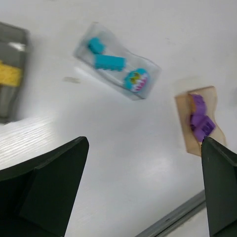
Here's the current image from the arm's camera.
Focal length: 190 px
Q: How far must the jaws travel forward to reach the level of the grey bin at column 7, row 46?
A: 10.0in
Q: Is the grey bin at column 7, row 46 on the gripper's right or left side?
A: left
Q: Measure the sideways offset of the tan bin at column 184, row 129 from the jaws.
A: right 4.1in
